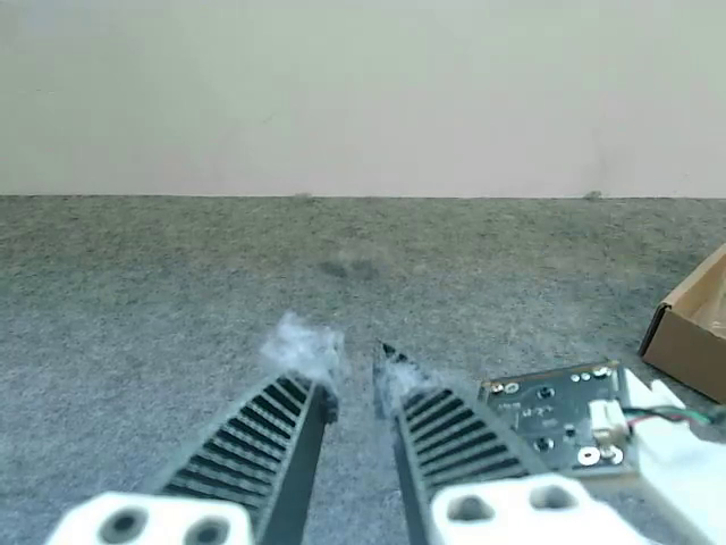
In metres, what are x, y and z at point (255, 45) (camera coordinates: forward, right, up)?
(0.384, -0.080, 0.167)

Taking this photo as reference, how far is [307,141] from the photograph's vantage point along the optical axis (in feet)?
1.419

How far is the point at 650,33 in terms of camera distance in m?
0.394

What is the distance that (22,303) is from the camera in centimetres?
31.7

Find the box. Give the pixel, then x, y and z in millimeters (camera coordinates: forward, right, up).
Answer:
(692, 329), at (272, 174, -31)

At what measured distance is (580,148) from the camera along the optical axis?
17.65 inches

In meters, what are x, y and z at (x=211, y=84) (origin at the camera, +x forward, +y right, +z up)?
(0.399, -0.117, 0.144)

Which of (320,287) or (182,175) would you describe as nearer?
(320,287)

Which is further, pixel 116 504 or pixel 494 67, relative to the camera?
pixel 494 67

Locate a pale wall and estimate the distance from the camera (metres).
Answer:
(363,91), 0.410 metres

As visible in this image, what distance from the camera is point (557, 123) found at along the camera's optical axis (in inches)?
17.07

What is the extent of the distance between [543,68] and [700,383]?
25.8cm

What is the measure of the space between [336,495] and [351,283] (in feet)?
0.512

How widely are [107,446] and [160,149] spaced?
267 millimetres

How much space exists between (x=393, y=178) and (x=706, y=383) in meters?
0.279

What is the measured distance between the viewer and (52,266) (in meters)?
0.350

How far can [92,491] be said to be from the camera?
0.730 ft

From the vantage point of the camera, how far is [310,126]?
0.425 meters

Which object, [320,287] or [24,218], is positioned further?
[24,218]
